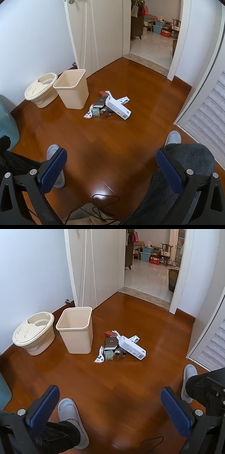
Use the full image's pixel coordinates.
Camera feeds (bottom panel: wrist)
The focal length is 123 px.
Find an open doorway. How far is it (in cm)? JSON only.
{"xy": [151, 267], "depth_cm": 304.1}
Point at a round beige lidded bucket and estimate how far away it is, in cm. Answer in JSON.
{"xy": [34, 332], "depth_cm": 74.9}
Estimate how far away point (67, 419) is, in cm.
50.6
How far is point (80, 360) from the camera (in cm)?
83.6
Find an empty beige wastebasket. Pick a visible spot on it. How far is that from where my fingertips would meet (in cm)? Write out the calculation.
Where the fingertips would meet: at (107, 383), depth ≈ 13.1 cm
Empty beige wastebasket: at (76, 329), depth ≈ 67.8 cm
Ahead = object depth - fingertip depth = 67.8 - 13.1 = 54.7 cm
Right of the fingertips ≈ -18.1 cm
Down from the fingertips ≈ -16.0 cm
Straight-line distance = √(ahead² + right² + down²) = √(54.7² + (-18.1)² + (-16.0)²) = 59.8 cm
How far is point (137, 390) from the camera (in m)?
0.686
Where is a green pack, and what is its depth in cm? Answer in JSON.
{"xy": [108, 355], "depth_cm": 80.2}
